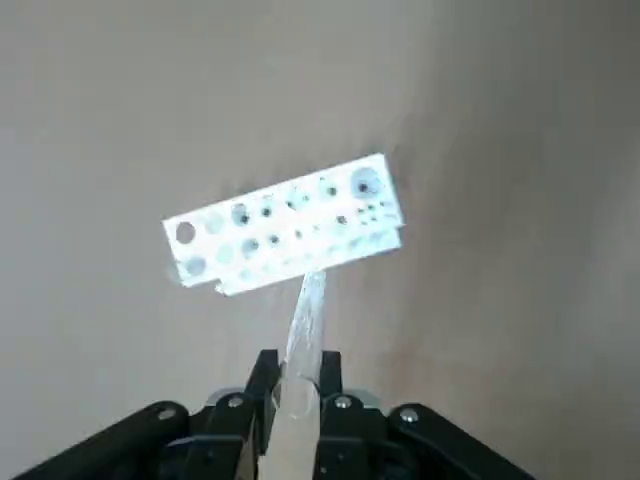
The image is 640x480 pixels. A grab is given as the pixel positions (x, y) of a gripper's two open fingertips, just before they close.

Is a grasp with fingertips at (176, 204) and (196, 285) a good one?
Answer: No

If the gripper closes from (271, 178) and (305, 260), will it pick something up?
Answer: Yes

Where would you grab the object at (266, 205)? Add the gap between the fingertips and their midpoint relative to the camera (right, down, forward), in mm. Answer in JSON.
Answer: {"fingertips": [[270, 178], [296, 262]], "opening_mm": 90, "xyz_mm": [-39, -25, 398]}

